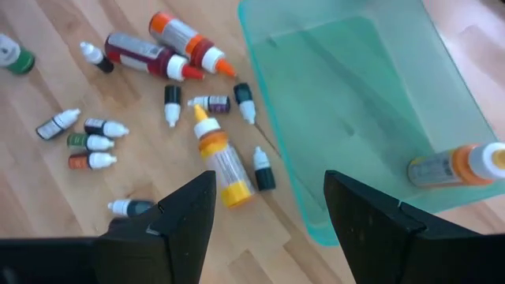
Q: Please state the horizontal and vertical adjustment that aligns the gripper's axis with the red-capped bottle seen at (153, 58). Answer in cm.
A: left by 12.2 cm, up by 4.1 cm
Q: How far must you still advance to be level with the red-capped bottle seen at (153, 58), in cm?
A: approx. 20.8 cm
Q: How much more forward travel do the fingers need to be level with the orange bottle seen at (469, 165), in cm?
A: approx. 8.9 cm
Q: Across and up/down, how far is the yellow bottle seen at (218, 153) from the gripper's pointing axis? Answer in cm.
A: left by 4.4 cm, down by 4.8 cm
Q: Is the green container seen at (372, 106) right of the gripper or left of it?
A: right
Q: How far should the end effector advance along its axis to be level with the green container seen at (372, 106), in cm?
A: approx. 20.3 cm
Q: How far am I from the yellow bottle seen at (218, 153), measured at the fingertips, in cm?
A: approx. 15.8 cm
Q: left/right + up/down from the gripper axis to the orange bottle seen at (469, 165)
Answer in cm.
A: right by 16.5 cm, down by 3.4 cm
